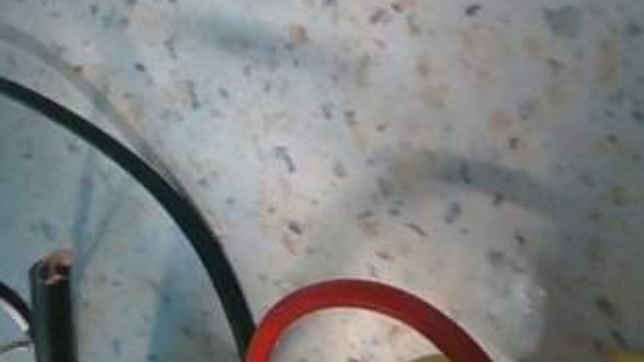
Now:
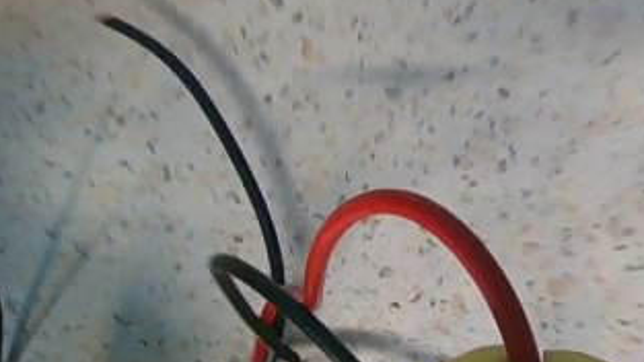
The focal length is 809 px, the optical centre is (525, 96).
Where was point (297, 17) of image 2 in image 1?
out of view
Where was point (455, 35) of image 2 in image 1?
out of view
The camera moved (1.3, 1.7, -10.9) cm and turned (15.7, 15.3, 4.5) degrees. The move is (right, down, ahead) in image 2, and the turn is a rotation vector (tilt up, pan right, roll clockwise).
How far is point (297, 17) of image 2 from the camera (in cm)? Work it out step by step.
Same point in image 1: out of view, so can't triangulate
Estimated depth ≈ 20.0 cm
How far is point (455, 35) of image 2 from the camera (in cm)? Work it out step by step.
Same point in image 1: out of view, so can't triangulate
Estimated depth ≈ 18.7 cm
